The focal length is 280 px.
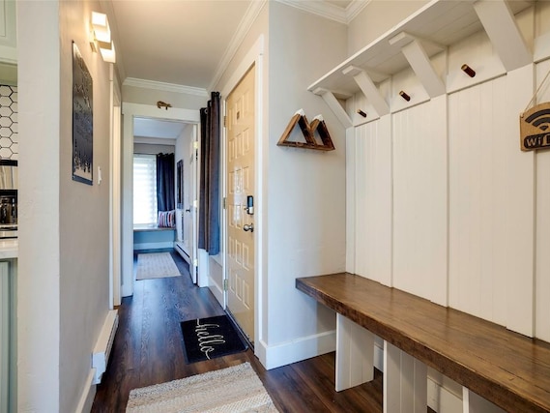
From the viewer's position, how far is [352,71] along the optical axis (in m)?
1.61

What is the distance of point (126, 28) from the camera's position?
231 centimetres

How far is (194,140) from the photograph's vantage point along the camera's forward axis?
3.79 metres

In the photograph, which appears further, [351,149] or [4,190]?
[351,149]

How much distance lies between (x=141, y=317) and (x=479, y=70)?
312 cm

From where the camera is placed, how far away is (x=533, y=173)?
104cm

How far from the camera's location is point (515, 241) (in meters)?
1.10

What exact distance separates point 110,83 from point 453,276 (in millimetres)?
2755

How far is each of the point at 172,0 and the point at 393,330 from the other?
240 cm

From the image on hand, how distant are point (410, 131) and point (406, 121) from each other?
67mm

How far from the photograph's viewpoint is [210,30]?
2312mm

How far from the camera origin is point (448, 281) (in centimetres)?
137

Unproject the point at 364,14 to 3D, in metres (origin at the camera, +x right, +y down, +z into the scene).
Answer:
(0.61, -1.29, 1.90)

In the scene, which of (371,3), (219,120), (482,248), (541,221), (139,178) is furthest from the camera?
(139,178)

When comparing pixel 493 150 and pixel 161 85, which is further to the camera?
pixel 161 85

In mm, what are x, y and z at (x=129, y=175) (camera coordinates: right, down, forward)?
(-1690, -359, 3346)

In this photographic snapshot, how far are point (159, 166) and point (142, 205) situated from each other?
98 cm

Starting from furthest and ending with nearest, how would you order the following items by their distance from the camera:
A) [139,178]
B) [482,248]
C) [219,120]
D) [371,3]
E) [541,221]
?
[139,178]
[219,120]
[371,3]
[482,248]
[541,221]

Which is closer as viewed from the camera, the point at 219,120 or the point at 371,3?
the point at 371,3

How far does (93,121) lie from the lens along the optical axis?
166 centimetres

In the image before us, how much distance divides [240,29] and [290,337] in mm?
2352

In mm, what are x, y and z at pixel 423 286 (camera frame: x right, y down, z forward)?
(798, 429, 1492)

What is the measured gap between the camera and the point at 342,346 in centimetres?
164
